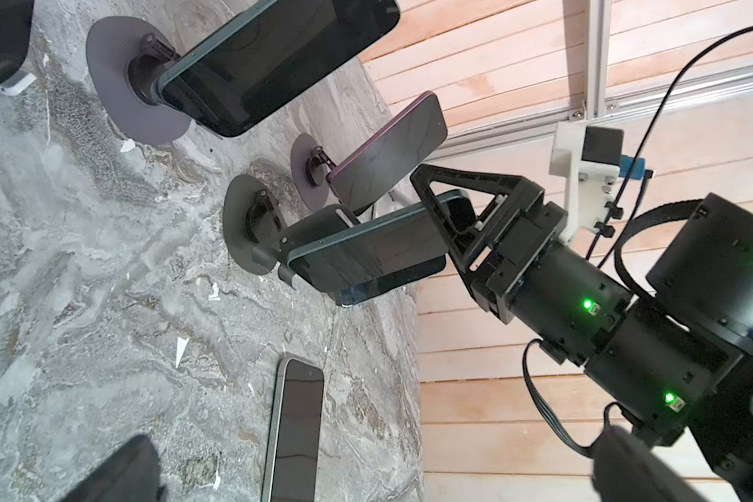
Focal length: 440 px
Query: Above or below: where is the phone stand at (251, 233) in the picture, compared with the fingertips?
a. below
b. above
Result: b. above
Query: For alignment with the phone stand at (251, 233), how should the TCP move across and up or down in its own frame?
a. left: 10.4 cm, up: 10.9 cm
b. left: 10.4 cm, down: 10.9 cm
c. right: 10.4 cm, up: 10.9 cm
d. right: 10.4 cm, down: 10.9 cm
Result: b. left: 10.4 cm, down: 10.9 cm
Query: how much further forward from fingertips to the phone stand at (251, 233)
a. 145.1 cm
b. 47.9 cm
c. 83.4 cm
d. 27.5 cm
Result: d. 27.5 cm
